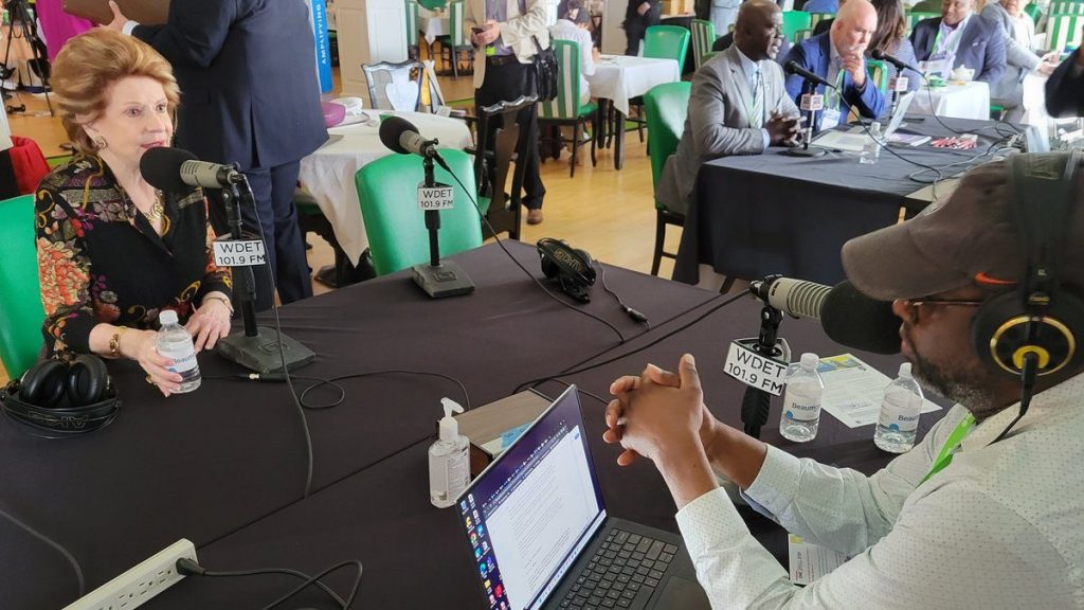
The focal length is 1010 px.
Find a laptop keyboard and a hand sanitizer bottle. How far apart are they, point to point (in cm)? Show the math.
Laptop keyboard: at (620, 572), depth ~ 134.0 cm
Hand sanitizer bottle: at (449, 460), depth ~ 144.9 cm
Difference in the image plane ~ 27.2 cm
Depth difference = 144.9 - 134.0 = 10.9 cm
Total distance = sqrt(difference in the image plane**2 + depth difference**2) = sqrt(27.2**2 + 10.9**2) = 29.3 cm
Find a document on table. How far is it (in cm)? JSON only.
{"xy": [855, 390], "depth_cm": 179.7}
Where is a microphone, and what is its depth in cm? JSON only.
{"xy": [834, 311], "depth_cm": 130.3}
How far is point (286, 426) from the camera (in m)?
1.663
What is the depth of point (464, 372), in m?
1.854
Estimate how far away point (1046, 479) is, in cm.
102.4
